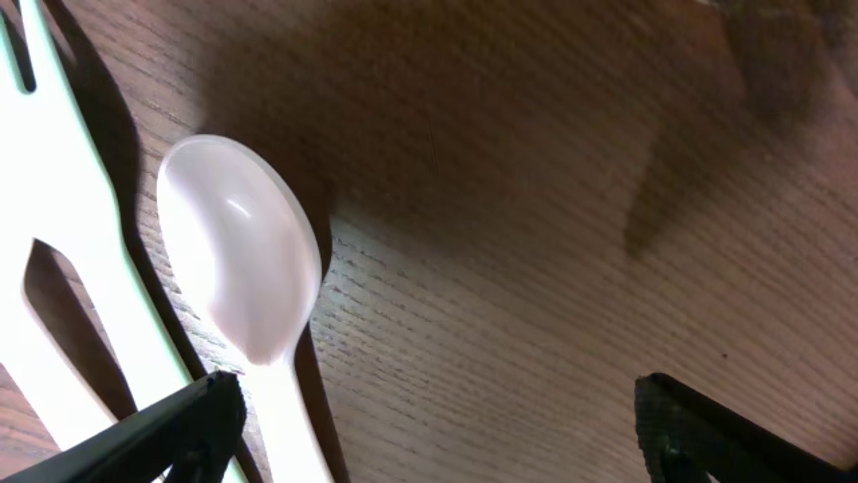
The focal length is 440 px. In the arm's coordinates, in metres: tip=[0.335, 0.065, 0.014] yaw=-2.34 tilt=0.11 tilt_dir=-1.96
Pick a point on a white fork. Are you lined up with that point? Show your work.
White fork: at (58, 199)
Where the gripper would land: (419, 325)
Error right in the image ≈ -0.074 m
Error up in the image ≈ 0.042 m
Image right, in the arm's axes = (cos(yaw), sin(yaw)) = (cos(-2.34), sin(-2.34)) = (-0.696, -0.718)
Image up, in the arm's axes = (-sin(yaw), cos(yaw)) = (0.718, -0.696)
Move = error right × image right + error up × image up = -0.074 × (-0.696, -0.718) + 0.042 × (0.718, -0.696) = (0.082, 0.024) m
Target = tip + move = (0.335, 0.065) + (0.082, 0.024) = (0.417, 0.089) m
Distance to move = √(0.082² + 0.024²) = 0.085 m
Lined up (within 0.02 m)? 0.085 ≥ 0.02, so no
